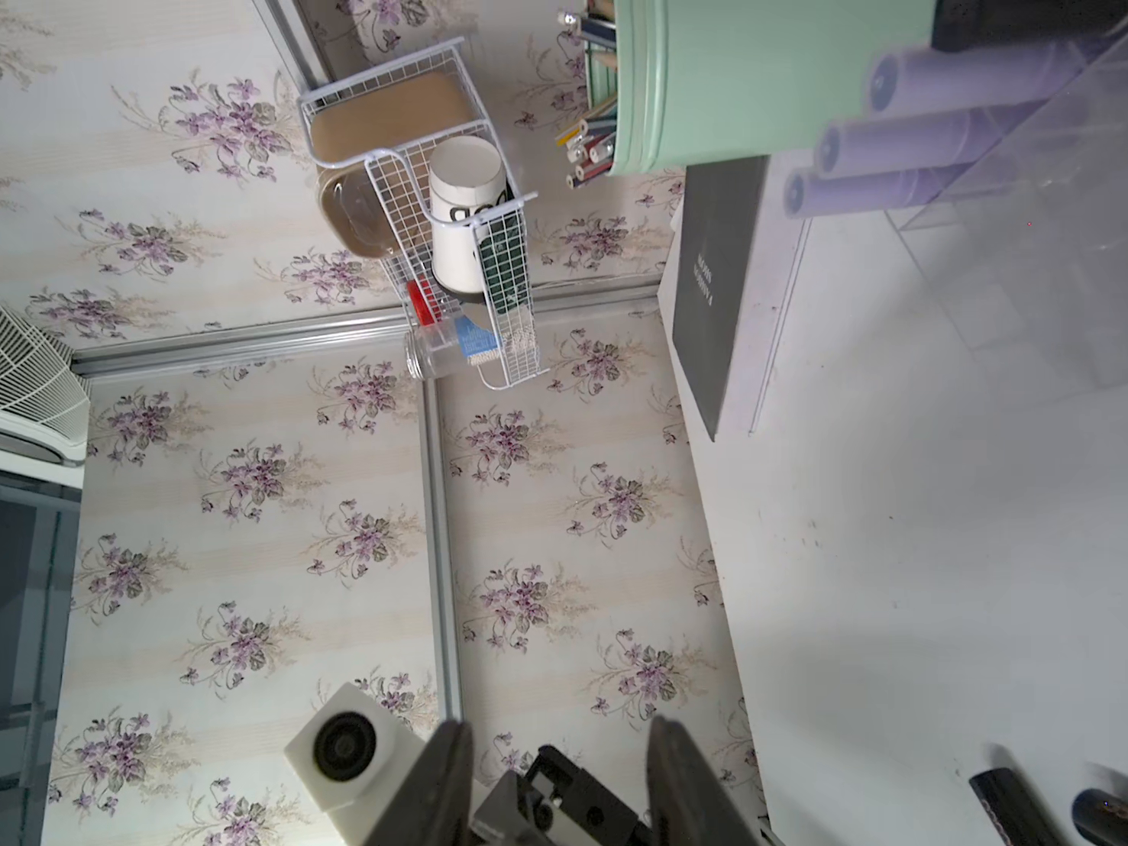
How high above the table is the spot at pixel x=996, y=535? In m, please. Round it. 0.00
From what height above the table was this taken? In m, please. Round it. 0.21
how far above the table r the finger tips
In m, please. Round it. 0.22
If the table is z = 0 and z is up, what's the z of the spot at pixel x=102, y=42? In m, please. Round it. 0.55
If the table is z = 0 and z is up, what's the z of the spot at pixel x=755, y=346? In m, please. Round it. 0.02
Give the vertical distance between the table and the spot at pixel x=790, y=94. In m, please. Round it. 0.07
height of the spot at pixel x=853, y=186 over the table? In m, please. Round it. 0.10
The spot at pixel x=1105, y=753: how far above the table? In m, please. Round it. 0.00
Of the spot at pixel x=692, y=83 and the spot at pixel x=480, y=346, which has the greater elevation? spot at pixel x=480, y=346
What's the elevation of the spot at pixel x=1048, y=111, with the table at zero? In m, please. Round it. 0.07
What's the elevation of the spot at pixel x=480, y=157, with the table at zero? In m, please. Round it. 0.23
